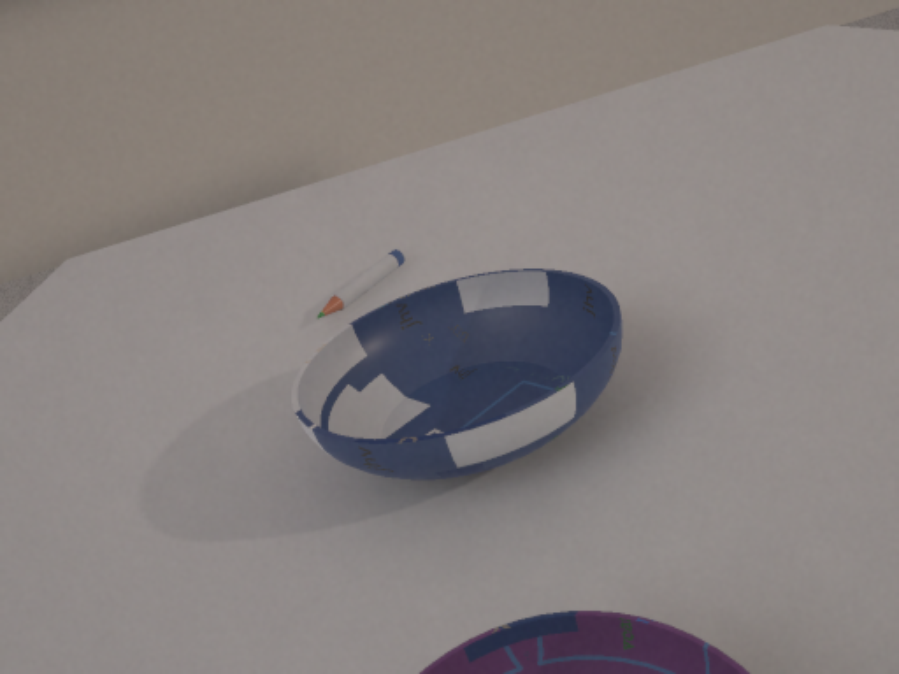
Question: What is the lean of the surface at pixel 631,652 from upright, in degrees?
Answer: 17

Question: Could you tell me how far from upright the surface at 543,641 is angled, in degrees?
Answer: 11

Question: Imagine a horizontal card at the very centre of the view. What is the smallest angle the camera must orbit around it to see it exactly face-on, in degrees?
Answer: 65

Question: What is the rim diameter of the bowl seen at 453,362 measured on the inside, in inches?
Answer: 5

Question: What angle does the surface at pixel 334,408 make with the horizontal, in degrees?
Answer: 51

